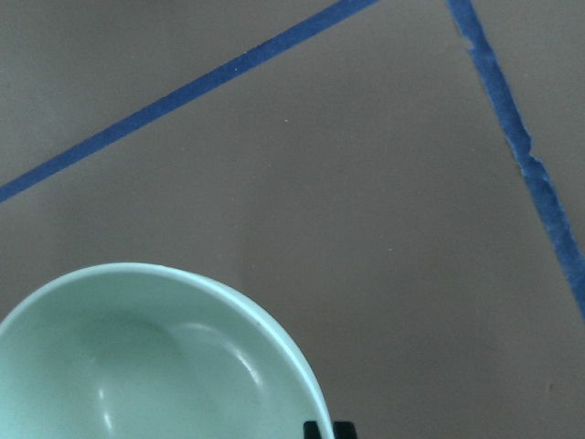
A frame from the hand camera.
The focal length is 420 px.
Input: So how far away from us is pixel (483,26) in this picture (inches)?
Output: 7.7in, roughly.
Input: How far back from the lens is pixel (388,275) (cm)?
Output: Looks like 21.2cm.
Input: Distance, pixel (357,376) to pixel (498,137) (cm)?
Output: Somewhere around 13.5cm.
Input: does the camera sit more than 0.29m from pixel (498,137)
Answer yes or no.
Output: no
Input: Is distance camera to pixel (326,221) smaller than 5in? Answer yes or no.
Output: no
